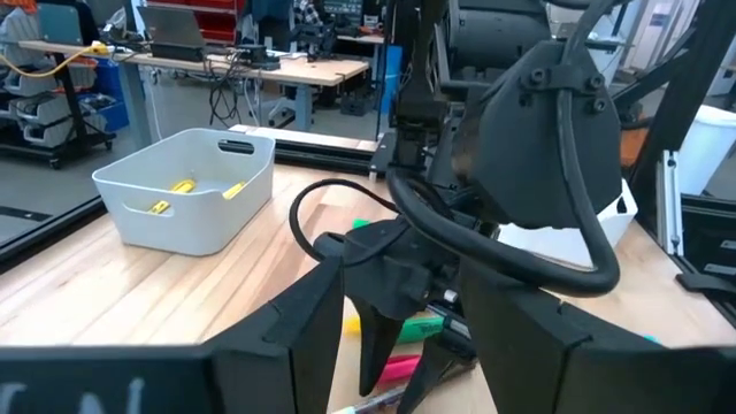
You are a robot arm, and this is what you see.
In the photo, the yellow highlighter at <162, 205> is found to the left of the gripper.
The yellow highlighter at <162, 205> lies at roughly 0.377 m from the camera.
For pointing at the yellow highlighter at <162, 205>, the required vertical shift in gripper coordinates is down.
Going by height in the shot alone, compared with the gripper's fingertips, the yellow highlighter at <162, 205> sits higher.
